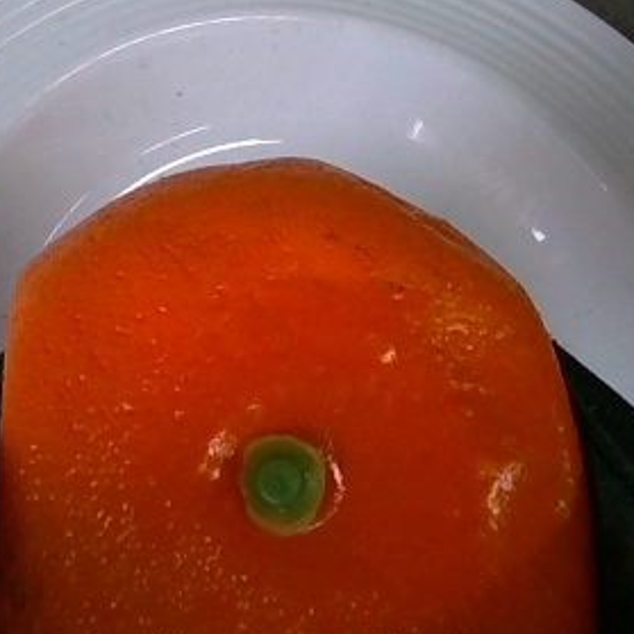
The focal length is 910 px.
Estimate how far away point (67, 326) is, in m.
0.08
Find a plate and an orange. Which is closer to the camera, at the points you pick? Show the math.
Plate: pixel (151, 46), depth ≈ 19.6 cm
Orange: pixel (251, 332), depth ≈ 7.8 cm
Depths: 7.8 < 19.6
Closer: orange
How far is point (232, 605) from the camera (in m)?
0.07
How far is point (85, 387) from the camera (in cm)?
7.8
